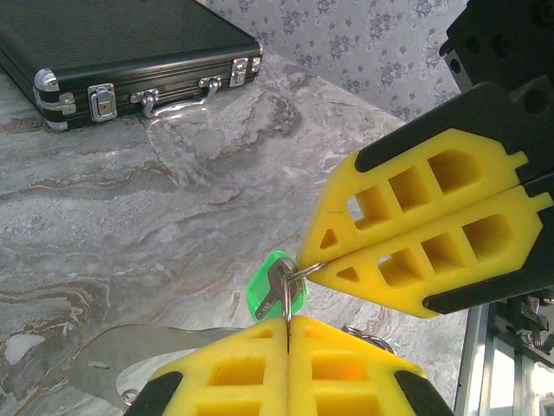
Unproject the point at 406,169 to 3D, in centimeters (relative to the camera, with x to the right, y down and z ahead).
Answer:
(3.3, -1.0, 8.8)

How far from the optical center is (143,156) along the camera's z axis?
37.2 cm

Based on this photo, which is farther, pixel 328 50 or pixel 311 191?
pixel 328 50

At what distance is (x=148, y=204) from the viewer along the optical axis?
330mm

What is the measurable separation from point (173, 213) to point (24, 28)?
254 mm

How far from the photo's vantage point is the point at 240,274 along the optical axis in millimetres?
307

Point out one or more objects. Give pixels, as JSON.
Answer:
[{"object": "green key", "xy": [258, 299]}]

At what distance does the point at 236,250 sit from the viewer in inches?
12.75

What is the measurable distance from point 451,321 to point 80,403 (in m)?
0.321

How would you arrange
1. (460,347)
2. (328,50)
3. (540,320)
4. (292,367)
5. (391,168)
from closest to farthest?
1. (292,367)
2. (391,168)
3. (460,347)
4. (540,320)
5. (328,50)

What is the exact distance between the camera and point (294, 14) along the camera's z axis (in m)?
0.684

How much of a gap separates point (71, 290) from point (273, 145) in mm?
285

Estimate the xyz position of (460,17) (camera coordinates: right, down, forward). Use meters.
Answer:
(0.055, -0.059, 0.104)

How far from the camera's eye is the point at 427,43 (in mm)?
590

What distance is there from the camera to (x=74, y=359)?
0.228 m

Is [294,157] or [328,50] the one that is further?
[328,50]

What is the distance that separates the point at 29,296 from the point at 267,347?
254 mm

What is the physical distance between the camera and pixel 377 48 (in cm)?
63.6
